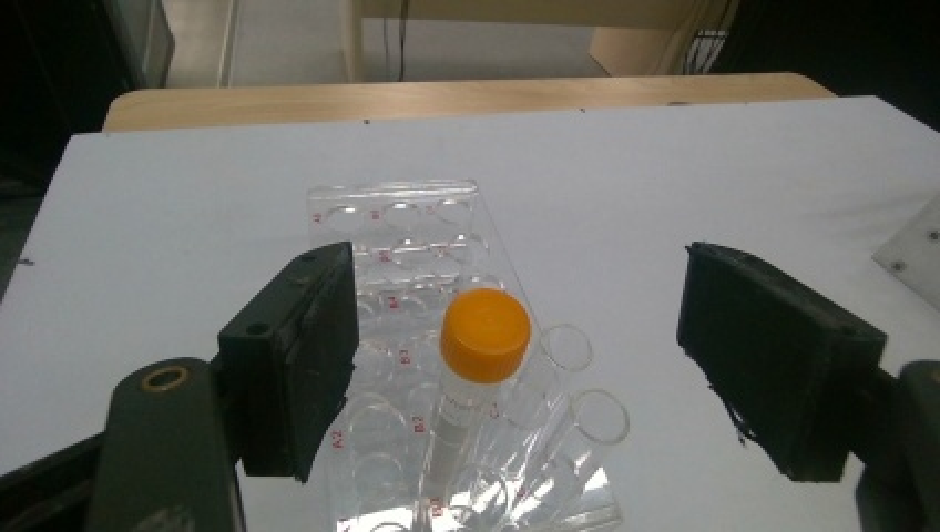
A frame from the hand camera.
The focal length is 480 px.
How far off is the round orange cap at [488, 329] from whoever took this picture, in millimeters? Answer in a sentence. The z-distance from the camera to the round orange cap at [488, 329] is 112 millimeters.
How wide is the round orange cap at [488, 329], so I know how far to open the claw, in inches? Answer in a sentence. Measured across, the round orange cap at [488, 329] comes to 0.8 inches.
